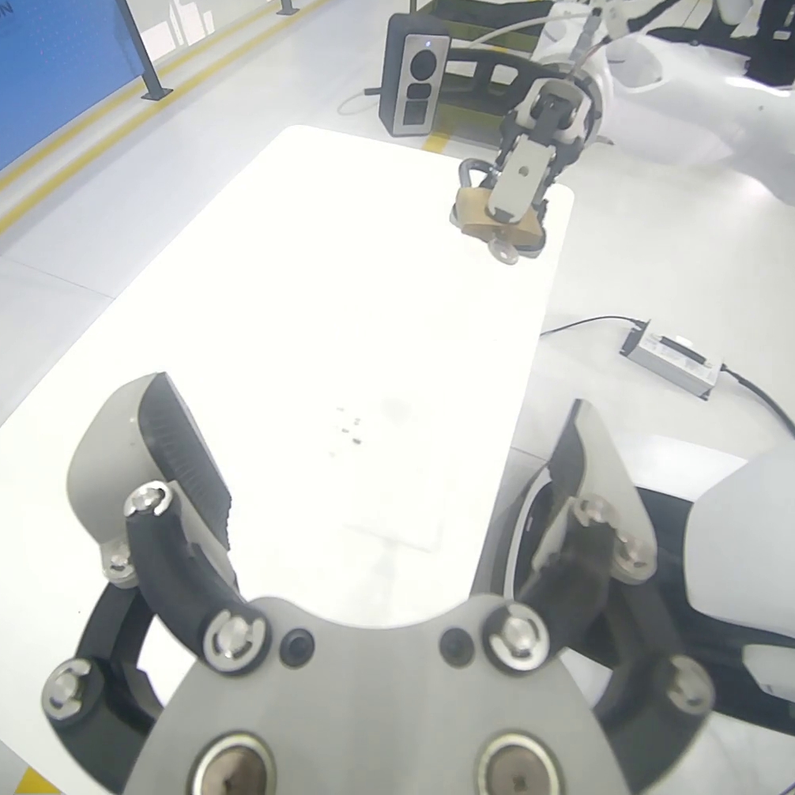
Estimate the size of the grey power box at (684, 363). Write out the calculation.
Physical size ≈ 27.9 cm
Opposite edges: (629, 333), (715, 381)
Apparent size = √((715 − 629)² + (381 − 333)²) = 98 px
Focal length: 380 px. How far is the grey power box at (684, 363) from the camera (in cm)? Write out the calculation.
Distance from the camera = focal length × physical size / apparent size = 380 × 27.9 / 98 = 108.2 cm
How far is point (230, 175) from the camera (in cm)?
171.7
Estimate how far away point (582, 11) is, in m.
0.27
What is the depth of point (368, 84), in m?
2.15
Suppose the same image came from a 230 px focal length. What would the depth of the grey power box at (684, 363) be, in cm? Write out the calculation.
Distance from the camera = focal length × physical size / apparent size = 230 × 27.9 / 98 = 65.5 cm
